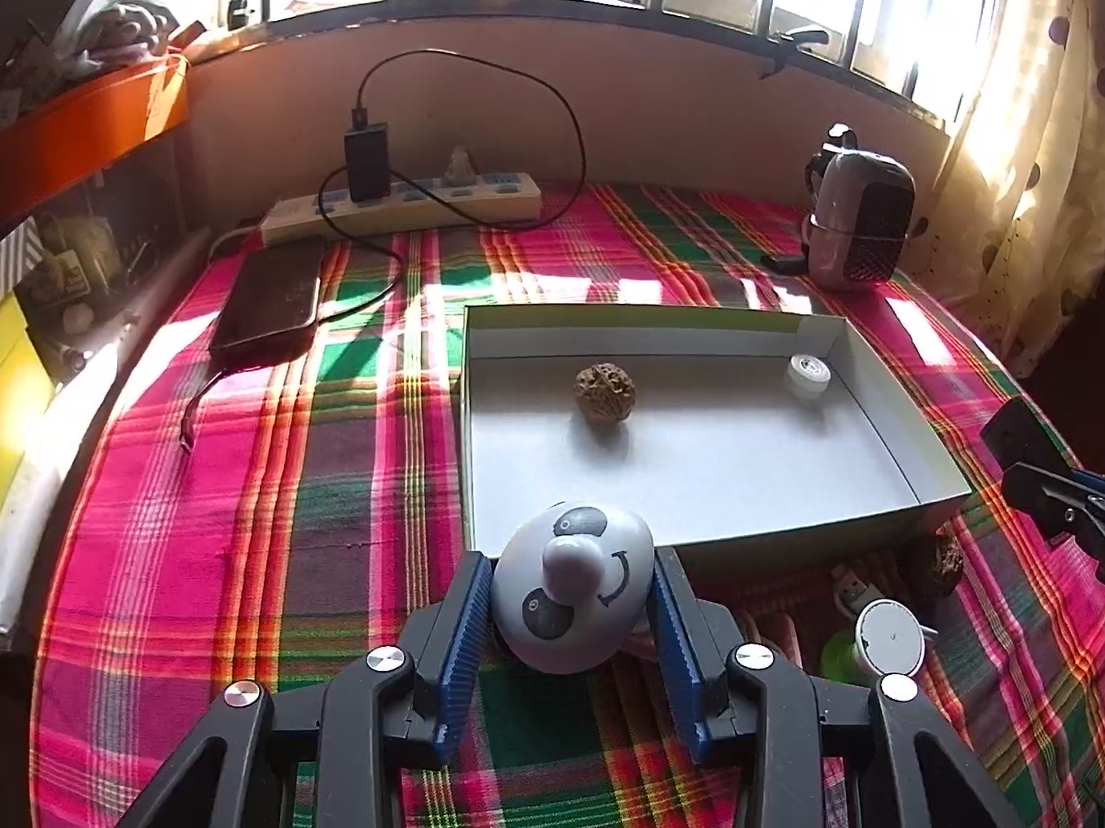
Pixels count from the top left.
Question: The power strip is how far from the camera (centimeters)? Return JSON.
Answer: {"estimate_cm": 39.1}

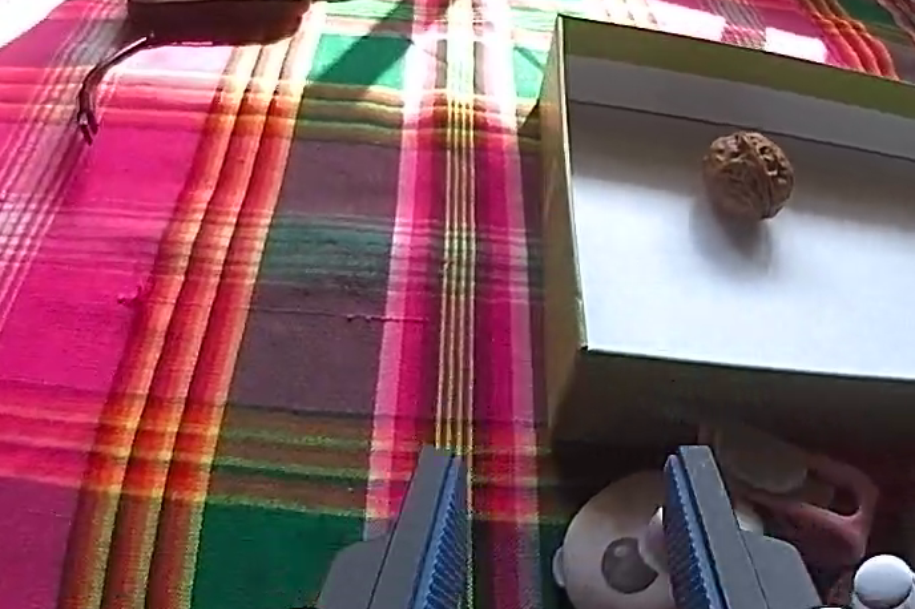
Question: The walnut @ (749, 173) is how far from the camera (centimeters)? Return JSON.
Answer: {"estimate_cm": 25.4}

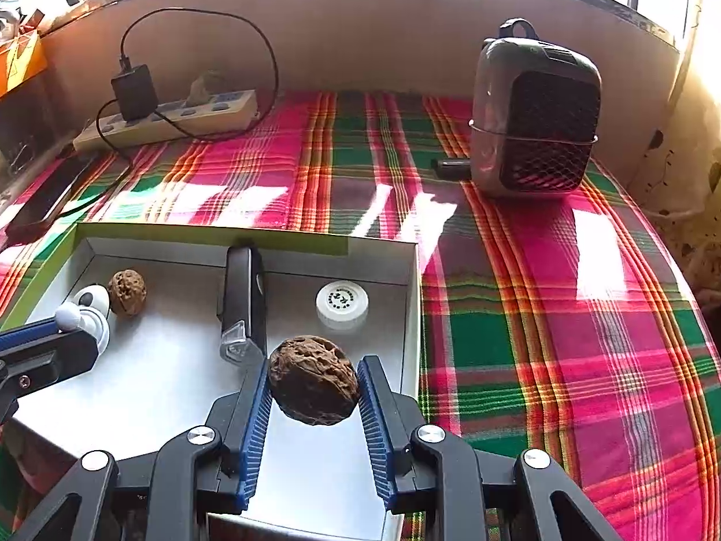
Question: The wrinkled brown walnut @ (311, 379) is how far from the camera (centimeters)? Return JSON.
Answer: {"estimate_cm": 10.1}

